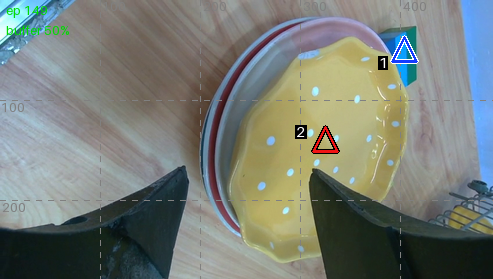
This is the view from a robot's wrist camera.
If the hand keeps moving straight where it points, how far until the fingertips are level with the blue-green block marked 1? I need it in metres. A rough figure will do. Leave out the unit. 0.17
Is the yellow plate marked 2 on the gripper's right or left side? right
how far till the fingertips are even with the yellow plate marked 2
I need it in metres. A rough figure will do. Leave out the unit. 0.06
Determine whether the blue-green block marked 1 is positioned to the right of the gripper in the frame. yes
